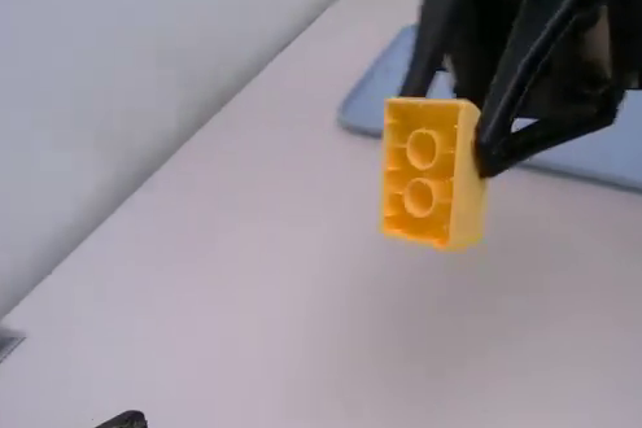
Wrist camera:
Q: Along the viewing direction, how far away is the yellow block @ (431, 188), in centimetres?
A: I'd estimate 15.6 cm.
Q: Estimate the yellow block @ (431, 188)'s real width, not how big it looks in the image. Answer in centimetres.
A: 3.1 cm or so.
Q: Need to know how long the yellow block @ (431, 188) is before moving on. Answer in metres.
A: About 0.045 m, I think.
